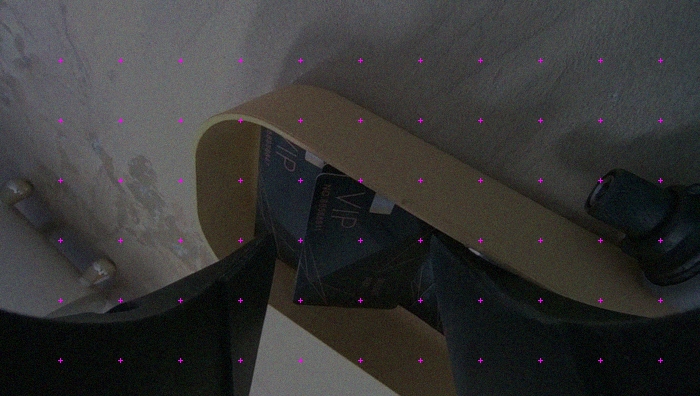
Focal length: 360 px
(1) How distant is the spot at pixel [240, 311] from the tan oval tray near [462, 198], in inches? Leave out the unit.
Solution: 2.9
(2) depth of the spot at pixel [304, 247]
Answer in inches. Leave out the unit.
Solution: 6.2
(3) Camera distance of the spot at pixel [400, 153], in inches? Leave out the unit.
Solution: 4.6
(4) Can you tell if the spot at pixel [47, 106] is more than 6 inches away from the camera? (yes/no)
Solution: Yes
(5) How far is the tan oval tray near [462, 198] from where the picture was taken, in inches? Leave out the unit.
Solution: 4.3
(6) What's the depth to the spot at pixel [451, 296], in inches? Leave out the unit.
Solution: 4.7
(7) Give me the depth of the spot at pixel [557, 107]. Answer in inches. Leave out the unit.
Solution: 4.3
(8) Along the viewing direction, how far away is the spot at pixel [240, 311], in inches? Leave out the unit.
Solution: 4.1
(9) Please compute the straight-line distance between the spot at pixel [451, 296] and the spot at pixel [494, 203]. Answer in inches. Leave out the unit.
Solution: 1.3
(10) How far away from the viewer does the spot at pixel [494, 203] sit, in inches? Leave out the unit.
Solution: 4.4
